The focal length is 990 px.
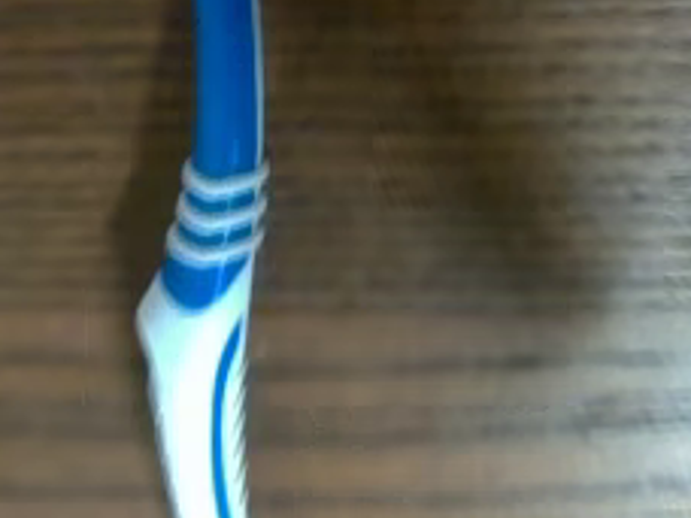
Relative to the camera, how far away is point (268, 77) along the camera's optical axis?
10.1cm

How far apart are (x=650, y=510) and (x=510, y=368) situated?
29 millimetres

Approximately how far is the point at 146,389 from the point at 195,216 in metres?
0.030

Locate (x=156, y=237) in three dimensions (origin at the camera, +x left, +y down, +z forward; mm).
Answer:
(21, -2, 109)

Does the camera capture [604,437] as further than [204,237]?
Yes

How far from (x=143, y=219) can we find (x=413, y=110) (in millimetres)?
31

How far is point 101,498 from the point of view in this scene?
0.125 meters

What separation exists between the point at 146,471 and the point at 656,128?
72 mm

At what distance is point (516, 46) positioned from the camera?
0.099 m

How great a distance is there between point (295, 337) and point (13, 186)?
3.5 centimetres

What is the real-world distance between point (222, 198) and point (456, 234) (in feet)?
0.088

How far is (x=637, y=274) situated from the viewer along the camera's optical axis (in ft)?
0.358

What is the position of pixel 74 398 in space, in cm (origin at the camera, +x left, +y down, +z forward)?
(3.3, 1.7, 11.8)

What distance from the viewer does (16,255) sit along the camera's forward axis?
0.110m

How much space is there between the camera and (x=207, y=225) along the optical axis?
0.096 metres

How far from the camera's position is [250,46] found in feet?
0.310

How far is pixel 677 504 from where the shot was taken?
123mm

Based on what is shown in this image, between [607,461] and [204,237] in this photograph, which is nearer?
[204,237]

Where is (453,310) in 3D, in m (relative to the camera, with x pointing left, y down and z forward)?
(-0.012, 0.006, 0.112)

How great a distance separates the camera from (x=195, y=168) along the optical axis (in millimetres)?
96
